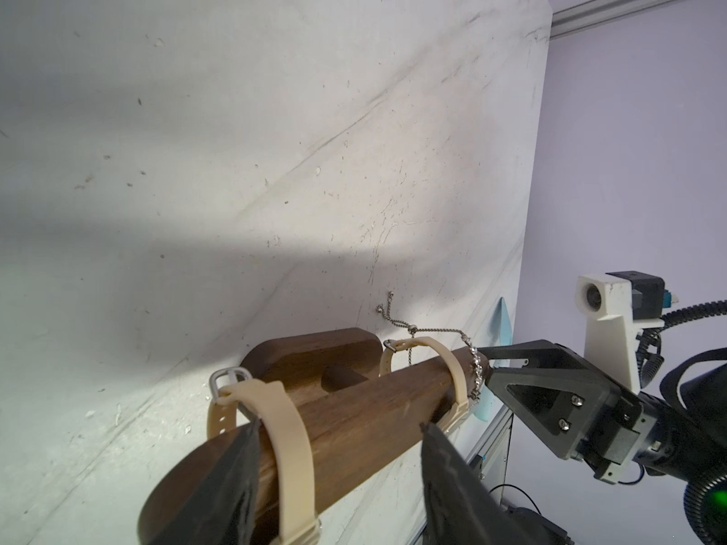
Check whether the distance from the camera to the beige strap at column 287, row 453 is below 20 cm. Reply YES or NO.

YES.

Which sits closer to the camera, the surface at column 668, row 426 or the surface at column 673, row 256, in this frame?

surface at column 668, row 426

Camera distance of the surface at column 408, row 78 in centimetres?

26.8

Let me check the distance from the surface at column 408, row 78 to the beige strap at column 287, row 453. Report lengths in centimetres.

27.9

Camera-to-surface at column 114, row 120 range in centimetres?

12.1

